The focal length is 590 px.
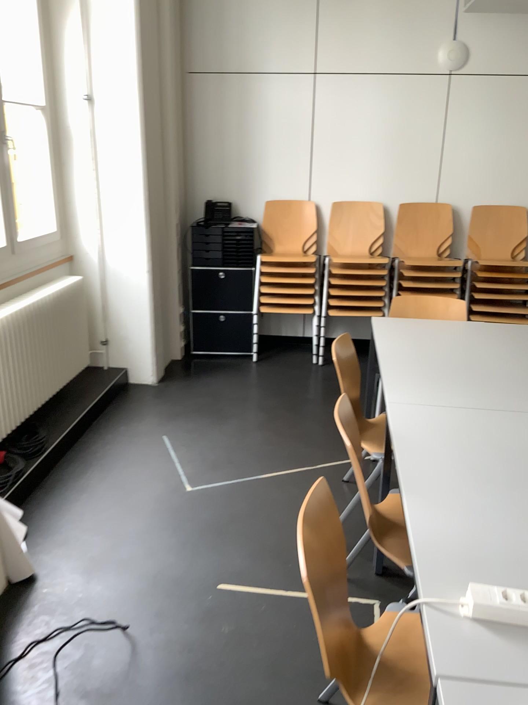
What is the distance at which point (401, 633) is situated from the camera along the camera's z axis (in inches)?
59.3

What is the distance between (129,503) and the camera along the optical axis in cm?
276

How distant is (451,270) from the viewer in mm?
4469

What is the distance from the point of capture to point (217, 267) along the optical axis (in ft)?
15.1

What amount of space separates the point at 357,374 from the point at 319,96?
2711 millimetres

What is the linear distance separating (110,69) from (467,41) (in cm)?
258

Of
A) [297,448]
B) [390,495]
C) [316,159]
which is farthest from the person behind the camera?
[316,159]

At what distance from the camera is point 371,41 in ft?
14.3

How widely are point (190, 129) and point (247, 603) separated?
12.1 ft

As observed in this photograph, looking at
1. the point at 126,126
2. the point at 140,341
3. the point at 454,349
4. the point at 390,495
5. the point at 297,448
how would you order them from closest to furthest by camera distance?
1. the point at 390,495
2. the point at 454,349
3. the point at 297,448
4. the point at 126,126
5. the point at 140,341

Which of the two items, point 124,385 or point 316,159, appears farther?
point 316,159

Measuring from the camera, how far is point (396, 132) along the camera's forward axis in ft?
14.8

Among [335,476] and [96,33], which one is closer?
[335,476]

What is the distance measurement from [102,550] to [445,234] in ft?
11.4

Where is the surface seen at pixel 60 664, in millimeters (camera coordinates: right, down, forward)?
(-655, 1030, 1903)

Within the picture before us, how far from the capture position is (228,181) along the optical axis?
4770 millimetres

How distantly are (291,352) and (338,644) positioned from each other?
11.7ft

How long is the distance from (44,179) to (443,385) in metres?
2.62

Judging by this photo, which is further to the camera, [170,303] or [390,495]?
[170,303]

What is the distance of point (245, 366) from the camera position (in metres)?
4.55

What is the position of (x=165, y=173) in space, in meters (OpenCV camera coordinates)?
(-0.72, -1.26, 4.34)

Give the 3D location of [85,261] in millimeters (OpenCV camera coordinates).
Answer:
(-1190, -556, 3943)

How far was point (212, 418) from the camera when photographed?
3.67 meters
